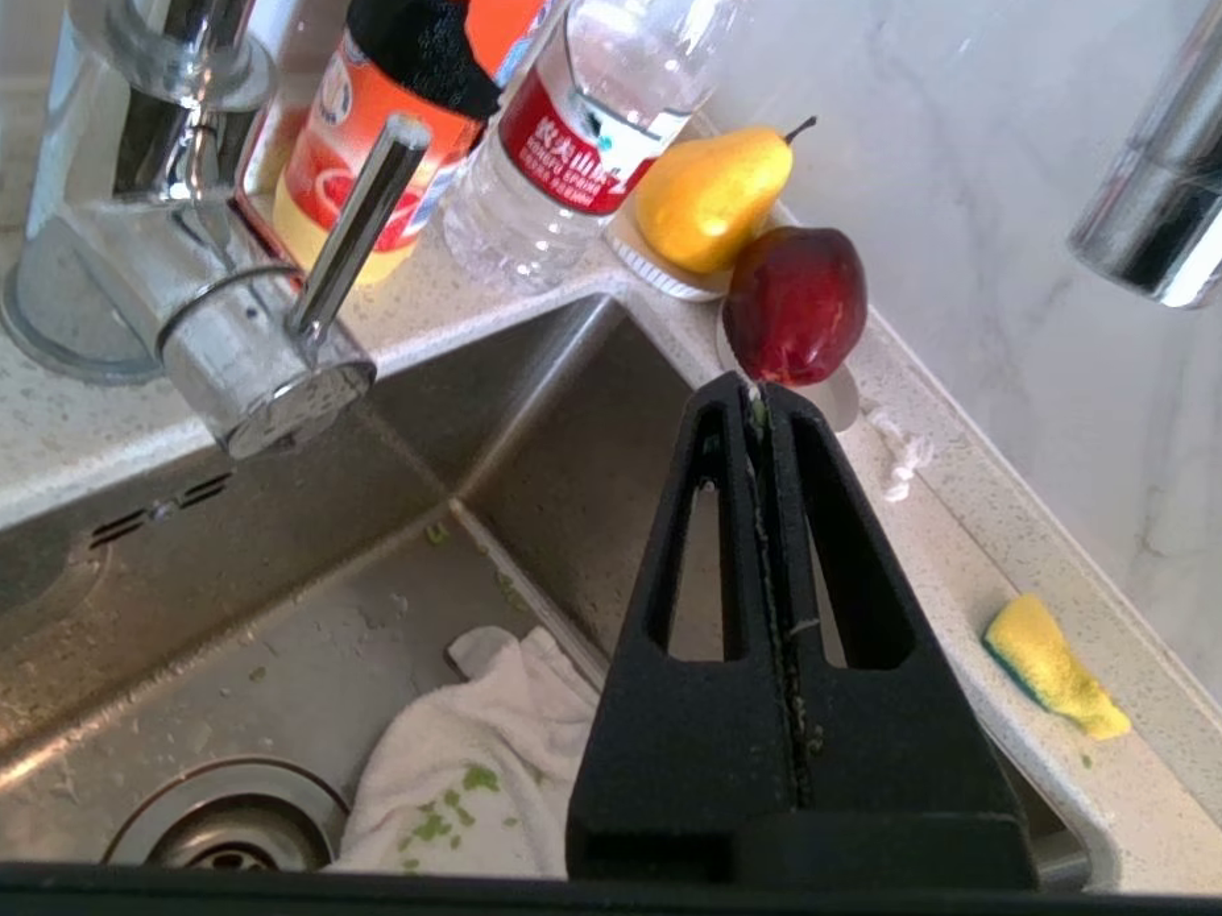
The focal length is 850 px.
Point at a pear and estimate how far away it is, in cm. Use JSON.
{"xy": [709, 193], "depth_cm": 46.2}
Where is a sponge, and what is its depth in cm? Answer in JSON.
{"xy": [1053, 666], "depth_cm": 47.7}
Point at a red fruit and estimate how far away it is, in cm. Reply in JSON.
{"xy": [794, 305], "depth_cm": 45.0}
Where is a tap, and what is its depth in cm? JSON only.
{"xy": [220, 324], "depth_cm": 21.0}
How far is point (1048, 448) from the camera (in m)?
0.512
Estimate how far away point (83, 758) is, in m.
0.382
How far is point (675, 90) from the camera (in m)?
0.325
